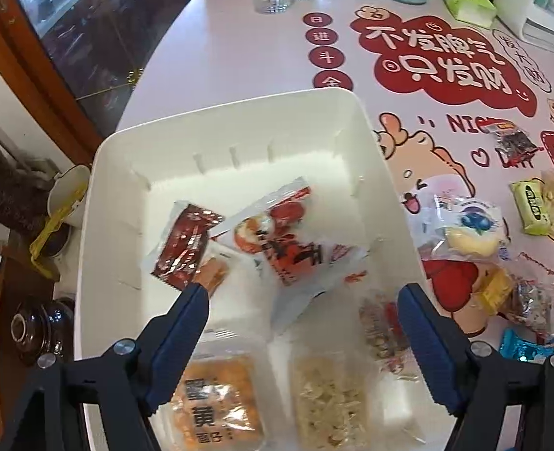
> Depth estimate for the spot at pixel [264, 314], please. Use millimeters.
253 millimeters
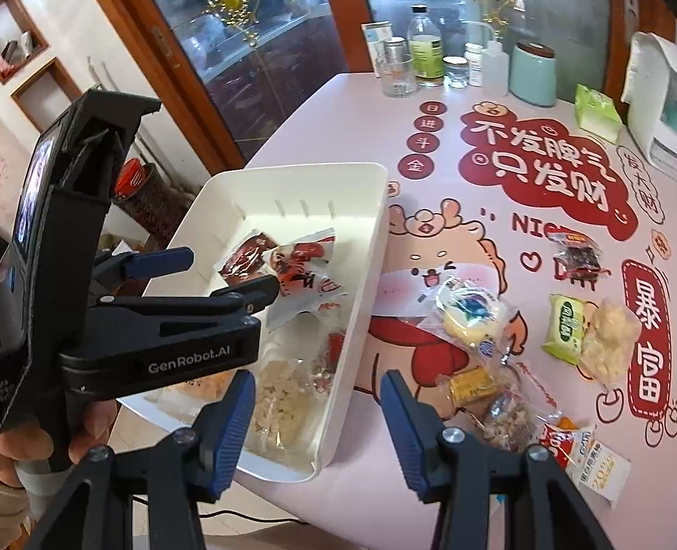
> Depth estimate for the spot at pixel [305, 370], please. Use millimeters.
275 millimeters
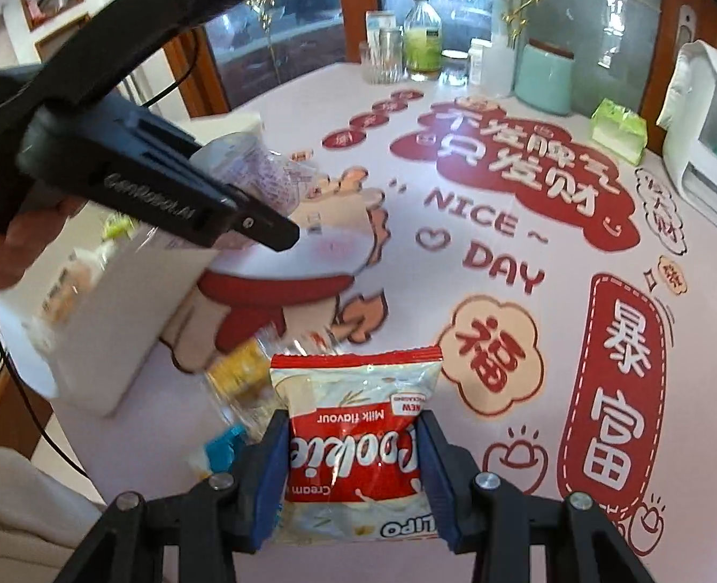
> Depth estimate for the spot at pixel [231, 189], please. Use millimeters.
126 millimeters
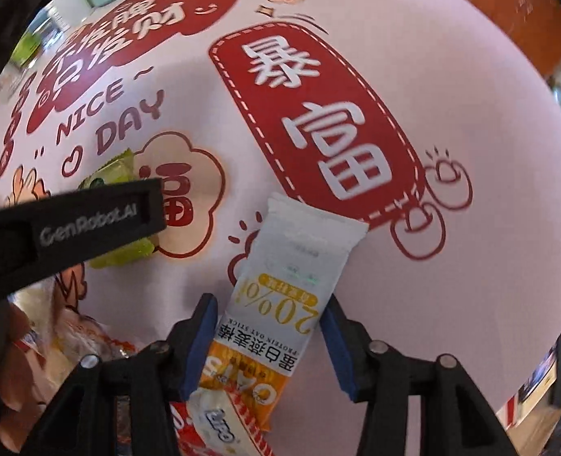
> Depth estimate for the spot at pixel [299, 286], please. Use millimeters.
101 millimeters
